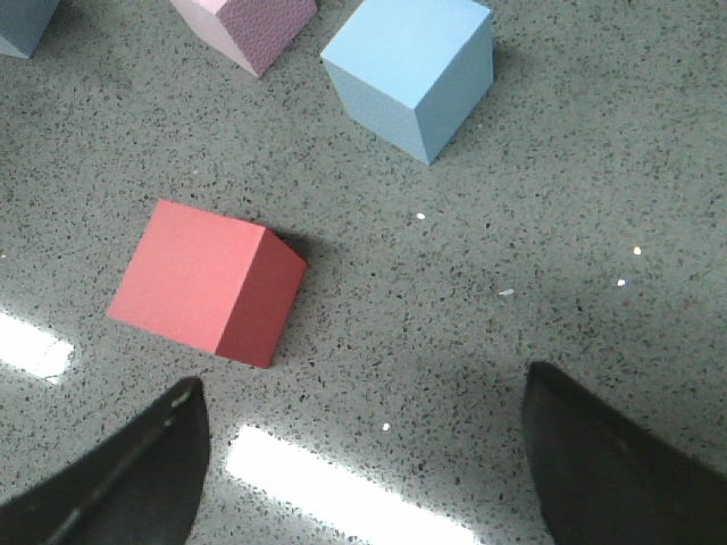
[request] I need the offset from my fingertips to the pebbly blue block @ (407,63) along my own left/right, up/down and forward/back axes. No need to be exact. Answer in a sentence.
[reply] In the end effector's own frame, reaching the pebbly blue block @ (407,63) takes a move of 2 cm right, 6 cm up and 18 cm forward.
